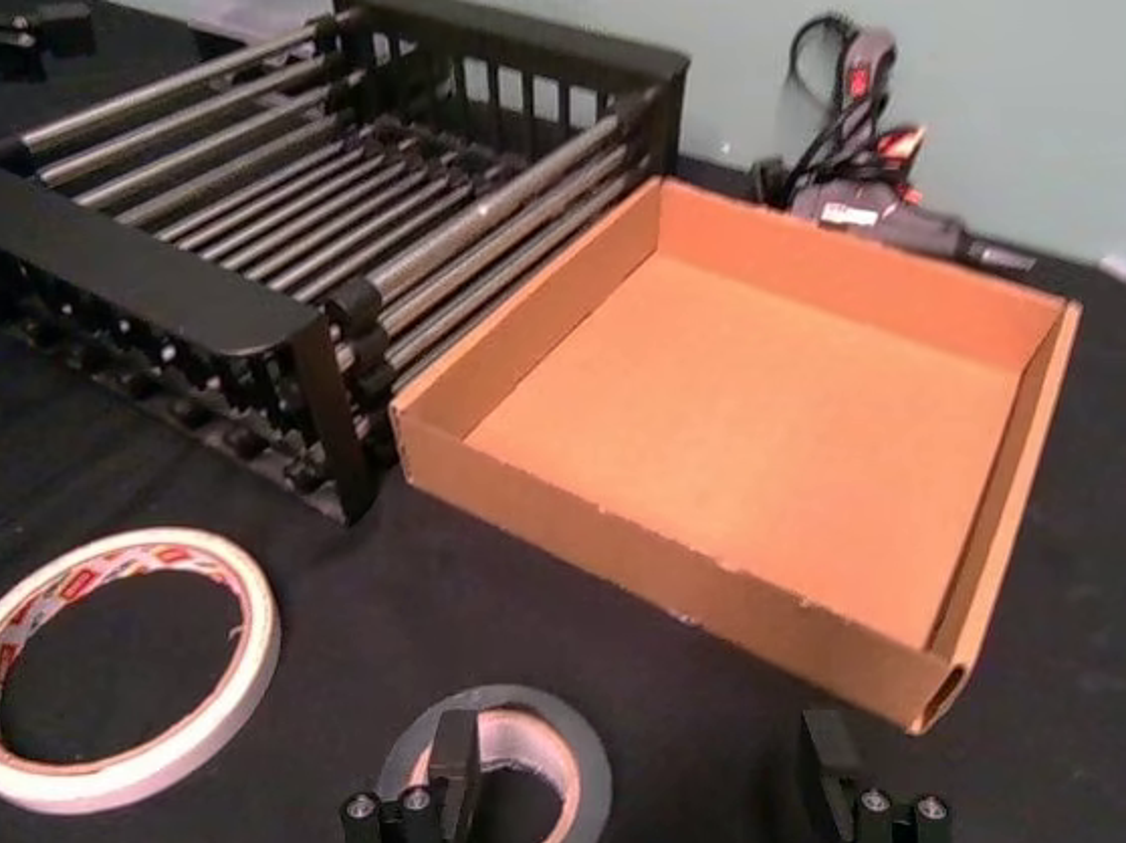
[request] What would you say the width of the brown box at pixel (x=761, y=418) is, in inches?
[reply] Around 8.0 in.
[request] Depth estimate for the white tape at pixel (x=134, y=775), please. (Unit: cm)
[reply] Around 21.4 cm.
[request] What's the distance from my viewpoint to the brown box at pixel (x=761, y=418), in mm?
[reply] Around 332 mm.
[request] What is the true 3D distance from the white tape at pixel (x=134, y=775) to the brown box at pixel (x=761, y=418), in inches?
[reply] Around 9.9 in.
